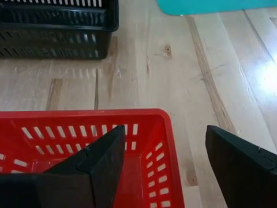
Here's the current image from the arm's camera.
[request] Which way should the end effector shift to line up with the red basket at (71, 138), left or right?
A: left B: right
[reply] A
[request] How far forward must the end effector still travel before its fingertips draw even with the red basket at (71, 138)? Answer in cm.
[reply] 1.9 centimetres
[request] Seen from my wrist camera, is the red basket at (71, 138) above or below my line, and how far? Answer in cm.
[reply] down: 1.5 centimetres
